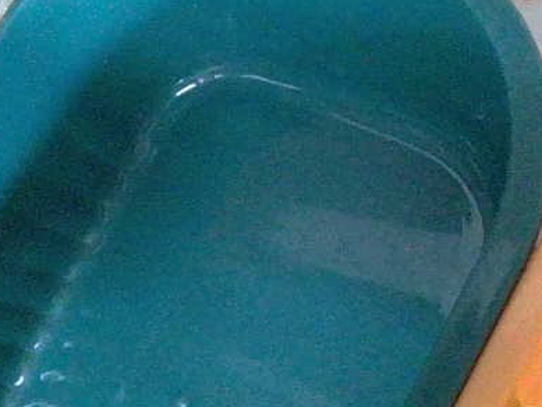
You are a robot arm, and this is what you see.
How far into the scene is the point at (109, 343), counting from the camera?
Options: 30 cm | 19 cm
19 cm
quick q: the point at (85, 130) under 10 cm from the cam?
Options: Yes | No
No
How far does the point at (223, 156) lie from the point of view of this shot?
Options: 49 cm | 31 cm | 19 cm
19 cm
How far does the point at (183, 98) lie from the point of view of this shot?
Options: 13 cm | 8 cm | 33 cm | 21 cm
21 cm
